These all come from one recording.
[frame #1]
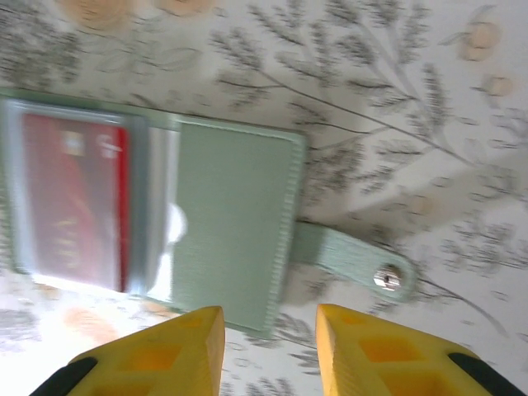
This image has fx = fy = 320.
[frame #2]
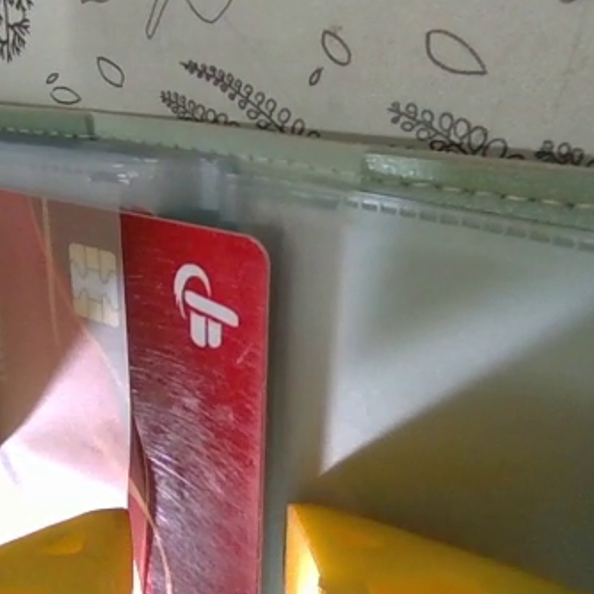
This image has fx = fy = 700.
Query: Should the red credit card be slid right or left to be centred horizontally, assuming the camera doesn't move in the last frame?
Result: right
